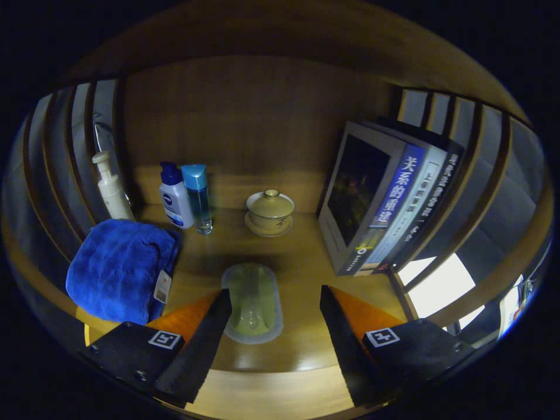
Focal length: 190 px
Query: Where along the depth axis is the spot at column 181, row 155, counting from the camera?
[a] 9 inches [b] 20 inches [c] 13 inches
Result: c
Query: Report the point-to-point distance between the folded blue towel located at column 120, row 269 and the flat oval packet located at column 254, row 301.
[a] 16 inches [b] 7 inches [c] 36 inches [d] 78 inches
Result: b
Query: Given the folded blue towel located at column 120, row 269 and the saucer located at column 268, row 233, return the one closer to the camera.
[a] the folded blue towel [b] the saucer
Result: a
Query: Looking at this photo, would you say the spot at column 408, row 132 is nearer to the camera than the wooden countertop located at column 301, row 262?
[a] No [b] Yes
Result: b
